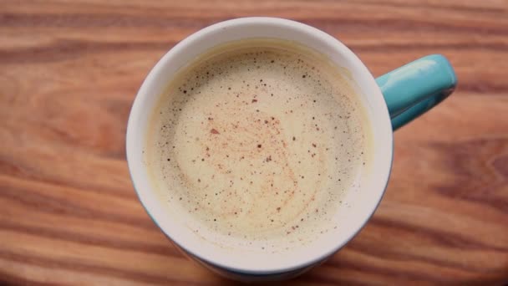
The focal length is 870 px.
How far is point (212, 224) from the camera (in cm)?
28.2
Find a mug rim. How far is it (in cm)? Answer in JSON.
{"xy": [220, 27], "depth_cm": 28.8}
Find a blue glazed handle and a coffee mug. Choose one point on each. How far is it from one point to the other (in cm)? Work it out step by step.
Blue glazed handle: at (417, 88), depth ~ 28.1 cm
Coffee mug: at (382, 118), depth ~ 27.8 cm
Gap in the image plane ~ 1.5 cm
Depth gap = 28.1 - 27.8 = 0.3 cm
Straight-line distance = sqrt(gap in the image plane**2 + depth gap**2) = sqrt(1.5**2 + 0.3**2) = 1.5 cm
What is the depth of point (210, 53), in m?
0.296
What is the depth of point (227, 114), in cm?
29.2
